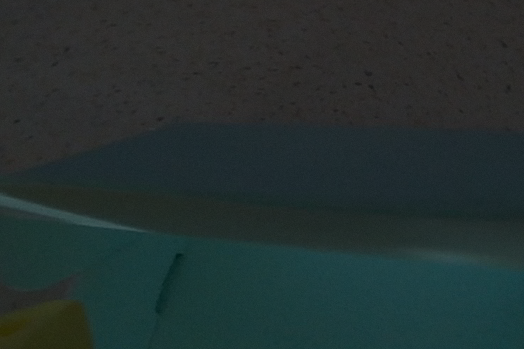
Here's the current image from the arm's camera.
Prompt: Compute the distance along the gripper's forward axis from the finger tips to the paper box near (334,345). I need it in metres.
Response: 0.070 m

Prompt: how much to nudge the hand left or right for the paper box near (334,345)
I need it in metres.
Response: right 0.007 m

